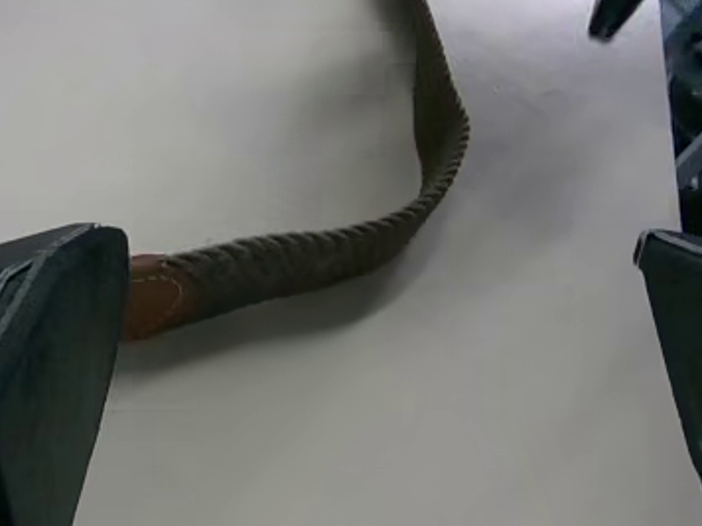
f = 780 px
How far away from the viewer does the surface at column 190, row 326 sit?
Depth: 0.194 m.
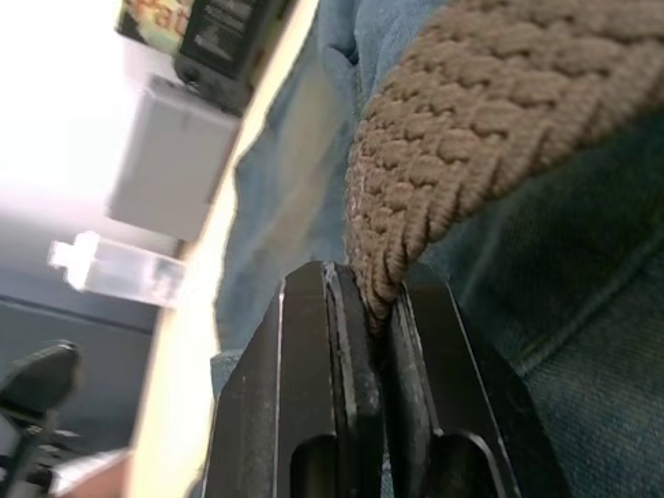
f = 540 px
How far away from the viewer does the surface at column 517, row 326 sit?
Depth: 0.106 m.
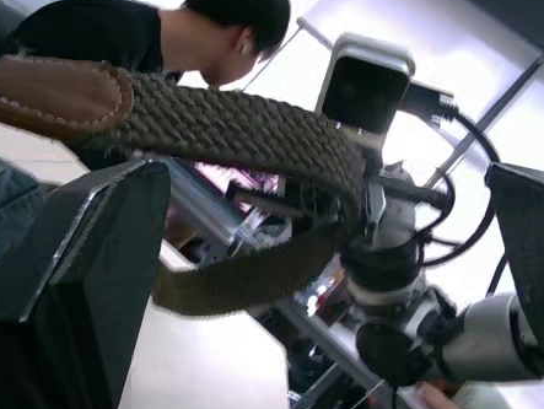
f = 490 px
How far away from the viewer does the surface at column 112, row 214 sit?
Depth: 0.072 m.
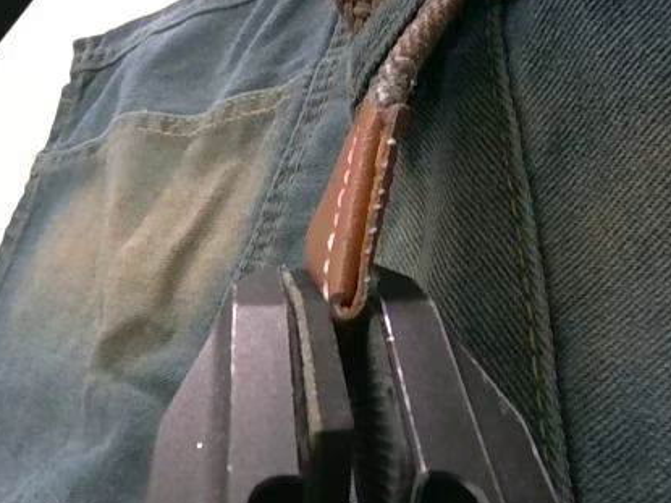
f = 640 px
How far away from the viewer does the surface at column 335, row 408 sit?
Depth: 0.063 m.
